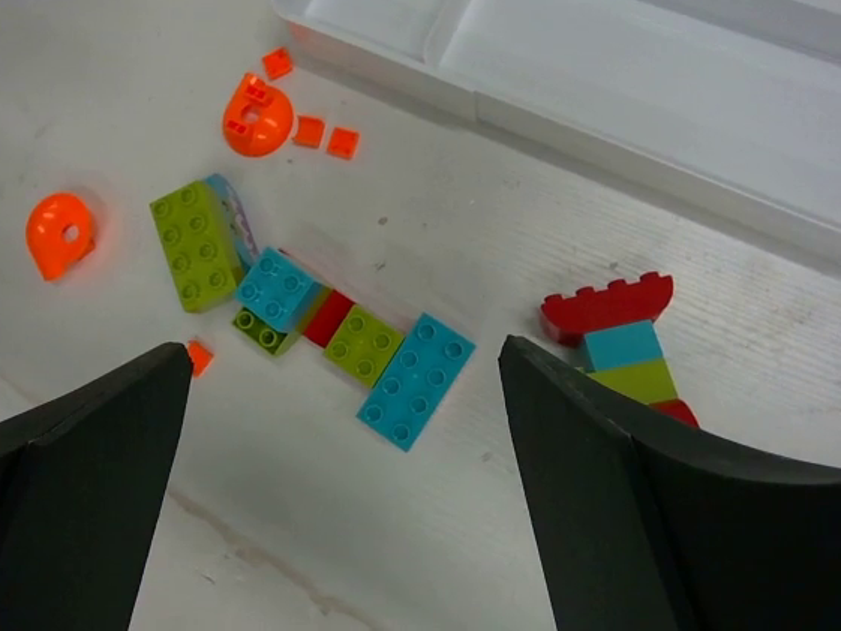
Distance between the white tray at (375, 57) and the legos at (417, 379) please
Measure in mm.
173 millimetres
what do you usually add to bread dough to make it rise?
yeast
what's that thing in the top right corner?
it's part of a white tray with raised edges.
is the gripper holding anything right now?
no, its fingers are open and don't seem to be holding anything.
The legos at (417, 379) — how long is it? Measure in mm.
63 millimetres
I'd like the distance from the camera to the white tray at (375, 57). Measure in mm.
321 millimetres
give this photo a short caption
colourful toy bricks scattered on a white table
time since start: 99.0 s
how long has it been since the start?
99.0 s
